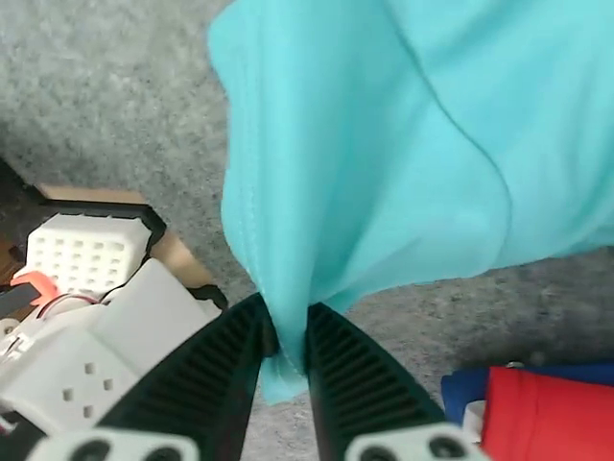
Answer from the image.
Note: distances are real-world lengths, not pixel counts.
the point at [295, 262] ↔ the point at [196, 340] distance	41 millimetres.
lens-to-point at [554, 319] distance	193 millimetres.
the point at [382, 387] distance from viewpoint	92 millimetres.
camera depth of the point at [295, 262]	133 millimetres.
